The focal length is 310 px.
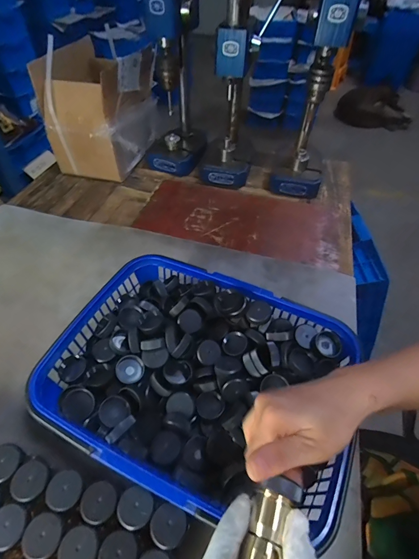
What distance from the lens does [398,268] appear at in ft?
5.656

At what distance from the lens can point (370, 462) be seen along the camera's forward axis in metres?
0.421

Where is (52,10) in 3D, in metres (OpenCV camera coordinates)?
(-0.789, -1.355, 1.537)

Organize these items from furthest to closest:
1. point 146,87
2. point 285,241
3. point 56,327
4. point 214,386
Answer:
point 146,87 → point 285,241 → point 56,327 → point 214,386

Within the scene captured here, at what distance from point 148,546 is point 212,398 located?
0.503 feet

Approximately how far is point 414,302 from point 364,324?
21.34 inches

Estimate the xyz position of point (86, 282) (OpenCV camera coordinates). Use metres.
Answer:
(-0.222, 0.005, 0.550)

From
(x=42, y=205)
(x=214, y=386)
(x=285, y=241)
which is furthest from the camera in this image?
(x=42, y=205)

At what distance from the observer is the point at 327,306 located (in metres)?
0.542

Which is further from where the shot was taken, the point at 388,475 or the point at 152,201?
the point at 152,201

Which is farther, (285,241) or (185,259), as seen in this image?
(285,241)

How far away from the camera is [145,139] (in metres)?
0.853

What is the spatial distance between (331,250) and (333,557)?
1.560 feet

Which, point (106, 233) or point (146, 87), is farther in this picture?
point (146, 87)

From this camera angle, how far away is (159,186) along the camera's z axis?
0.742 meters

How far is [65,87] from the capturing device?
25.57 inches

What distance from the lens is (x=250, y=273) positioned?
57.1 cm

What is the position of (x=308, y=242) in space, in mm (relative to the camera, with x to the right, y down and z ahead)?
(209, -77, 641)

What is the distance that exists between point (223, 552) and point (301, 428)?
9.4 centimetres

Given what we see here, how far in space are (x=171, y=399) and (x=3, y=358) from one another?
27.4 cm

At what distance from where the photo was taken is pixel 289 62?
1802mm

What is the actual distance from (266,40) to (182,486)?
2.215 meters

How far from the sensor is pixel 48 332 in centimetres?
48.3
